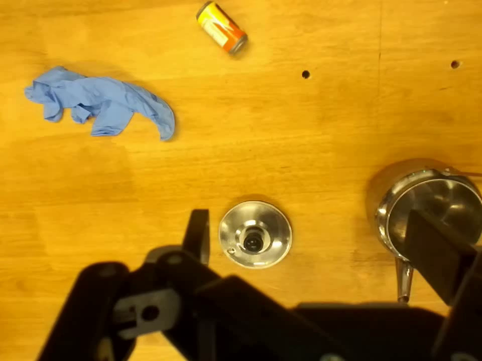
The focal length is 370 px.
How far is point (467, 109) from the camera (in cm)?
41.2
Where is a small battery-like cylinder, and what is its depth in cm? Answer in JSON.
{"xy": [221, 27], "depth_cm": 38.4}
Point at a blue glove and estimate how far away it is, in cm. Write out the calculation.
Location: (105, 100)
Edges: (25, 89), (175, 123)
Size in pixels = sqrt((175 - 25)**2 + (123 - 89)**2) = 154 px
Actual size ~ 18.3 cm
Distance = focal length * actual size / size in pixels = 370 * 18.3 / 154 = 44.0 cm
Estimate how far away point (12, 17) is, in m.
0.429
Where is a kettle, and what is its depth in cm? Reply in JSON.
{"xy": [459, 205], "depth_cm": 37.2}
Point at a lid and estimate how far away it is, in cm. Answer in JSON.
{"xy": [255, 235], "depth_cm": 45.5}
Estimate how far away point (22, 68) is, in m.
0.446
